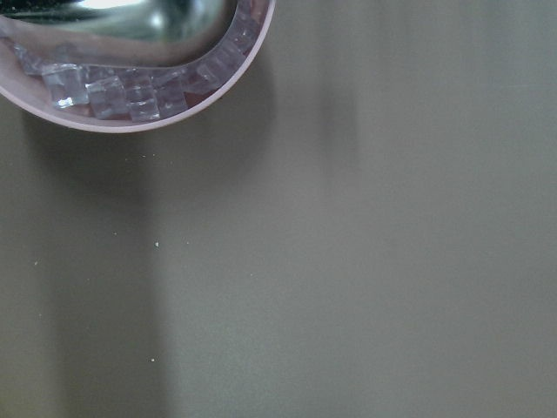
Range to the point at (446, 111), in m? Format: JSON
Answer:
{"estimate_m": 0.362}
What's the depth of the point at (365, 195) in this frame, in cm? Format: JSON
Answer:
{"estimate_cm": 35.8}
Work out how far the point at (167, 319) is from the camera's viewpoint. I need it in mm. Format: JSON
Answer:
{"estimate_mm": 345}
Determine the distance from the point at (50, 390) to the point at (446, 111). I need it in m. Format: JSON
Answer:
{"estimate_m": 0.420}
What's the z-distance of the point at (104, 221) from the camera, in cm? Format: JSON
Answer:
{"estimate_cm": 33.6}
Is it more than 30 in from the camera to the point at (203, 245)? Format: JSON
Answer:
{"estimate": false}
